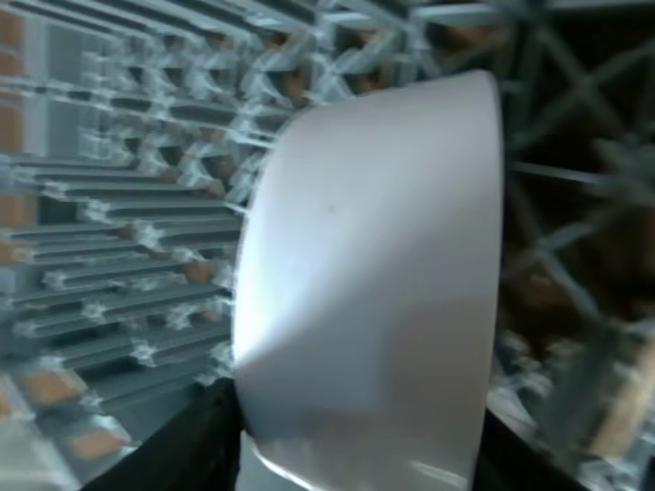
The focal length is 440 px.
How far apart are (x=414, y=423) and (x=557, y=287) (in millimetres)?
117

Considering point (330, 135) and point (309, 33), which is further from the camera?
point (309, 33)

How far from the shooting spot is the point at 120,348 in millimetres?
298

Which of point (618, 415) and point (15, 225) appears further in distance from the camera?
point (15, 225)

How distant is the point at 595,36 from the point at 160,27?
266mm

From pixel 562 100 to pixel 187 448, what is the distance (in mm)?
152

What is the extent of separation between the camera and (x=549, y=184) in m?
0.16

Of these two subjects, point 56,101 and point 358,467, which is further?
point 56,101

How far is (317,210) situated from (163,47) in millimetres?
285

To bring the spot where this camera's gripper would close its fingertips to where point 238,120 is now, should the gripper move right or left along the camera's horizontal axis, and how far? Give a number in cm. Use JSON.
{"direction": "left", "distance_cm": 5.3}

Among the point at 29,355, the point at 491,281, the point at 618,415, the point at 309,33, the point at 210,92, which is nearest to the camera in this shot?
the point at 491,281

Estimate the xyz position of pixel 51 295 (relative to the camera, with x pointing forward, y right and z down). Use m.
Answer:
(0.369, -0.228, 0.041)

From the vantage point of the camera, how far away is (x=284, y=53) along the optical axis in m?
0.23

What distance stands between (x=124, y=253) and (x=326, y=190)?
0.991 ft

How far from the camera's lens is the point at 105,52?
365 mm

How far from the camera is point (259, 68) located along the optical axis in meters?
0.24

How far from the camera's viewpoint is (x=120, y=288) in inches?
11.39

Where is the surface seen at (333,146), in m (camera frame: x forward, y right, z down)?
(0.084, 0.001, -0.019)

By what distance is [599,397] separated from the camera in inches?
6.03

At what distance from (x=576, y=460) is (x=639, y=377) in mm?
42

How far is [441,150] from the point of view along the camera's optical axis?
0.239ft

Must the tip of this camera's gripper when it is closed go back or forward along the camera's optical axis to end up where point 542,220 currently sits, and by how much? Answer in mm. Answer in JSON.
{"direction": "forward", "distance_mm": 65}

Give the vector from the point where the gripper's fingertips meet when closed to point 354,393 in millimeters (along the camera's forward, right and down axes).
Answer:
(-21, 3, -9)

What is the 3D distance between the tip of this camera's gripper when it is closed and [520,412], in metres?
0.11

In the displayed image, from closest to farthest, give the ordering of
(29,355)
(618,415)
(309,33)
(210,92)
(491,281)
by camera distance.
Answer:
(491,281), (618,415), (309,33), (210,92), (29,355)

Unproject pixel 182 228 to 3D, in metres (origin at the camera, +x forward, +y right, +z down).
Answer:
(0.193, -0.063, -0.007)

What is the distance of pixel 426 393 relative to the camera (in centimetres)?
7.0
